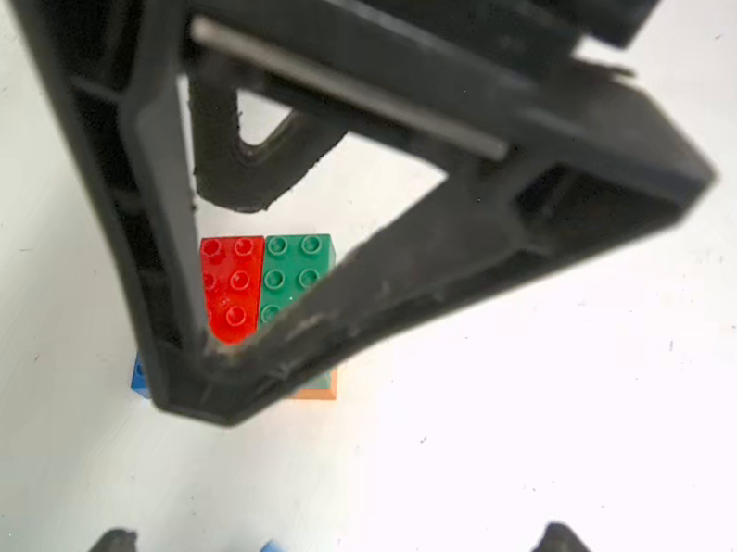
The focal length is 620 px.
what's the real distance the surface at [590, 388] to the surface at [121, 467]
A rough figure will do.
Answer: The real-world distance between the surface at [590, 388] and the surface at [121, 467] is approximately 22 cm.
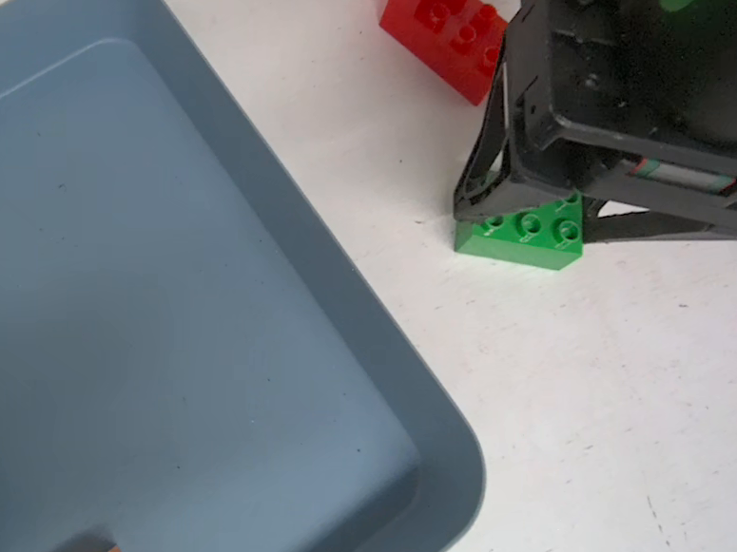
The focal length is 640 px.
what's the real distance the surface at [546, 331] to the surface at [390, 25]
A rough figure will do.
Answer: The real-world distance between the surface at [546, 331] and the surface at [390, 25] is approximately 16 cm.
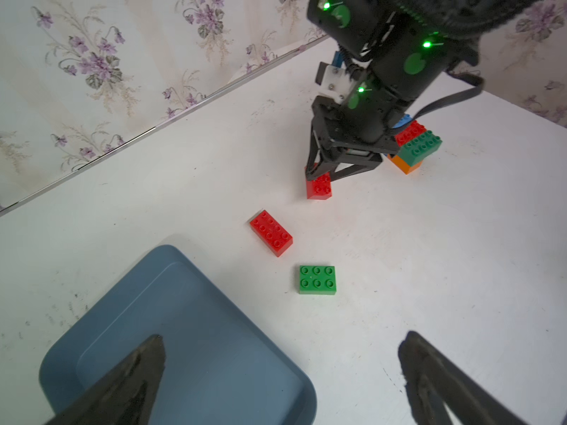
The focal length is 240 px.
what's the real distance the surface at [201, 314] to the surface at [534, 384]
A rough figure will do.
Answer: The real-world distance between the surface at [201, 314] and the surface at [534, 384] is approximately 39 cm.
